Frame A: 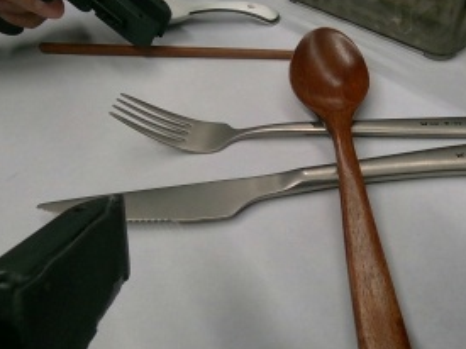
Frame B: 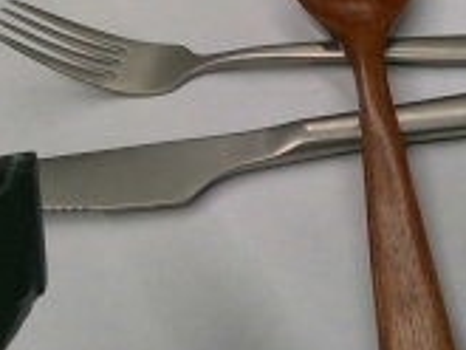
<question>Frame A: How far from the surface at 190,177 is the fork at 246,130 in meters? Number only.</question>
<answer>0.037</answer>
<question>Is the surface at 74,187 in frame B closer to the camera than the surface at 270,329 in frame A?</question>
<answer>No.</answer>
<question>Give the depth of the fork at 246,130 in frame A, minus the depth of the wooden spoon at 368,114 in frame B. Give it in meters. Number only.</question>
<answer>0.035</answer>
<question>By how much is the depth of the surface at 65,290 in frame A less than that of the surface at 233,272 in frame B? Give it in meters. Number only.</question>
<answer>0.084</answer>
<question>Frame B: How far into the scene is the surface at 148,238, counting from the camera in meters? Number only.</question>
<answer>0.162</answer>
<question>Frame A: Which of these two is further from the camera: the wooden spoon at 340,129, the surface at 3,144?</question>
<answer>surface at 3,144</answer>
